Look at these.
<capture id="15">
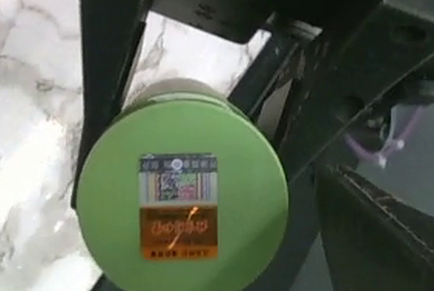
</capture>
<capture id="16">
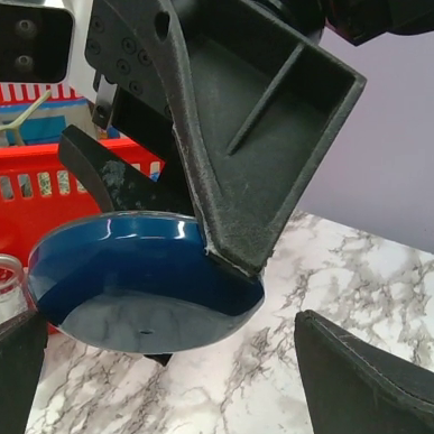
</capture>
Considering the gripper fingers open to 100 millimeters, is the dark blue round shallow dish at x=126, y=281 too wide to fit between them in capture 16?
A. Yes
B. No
B.
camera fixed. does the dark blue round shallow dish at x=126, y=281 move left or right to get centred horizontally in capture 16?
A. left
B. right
B.
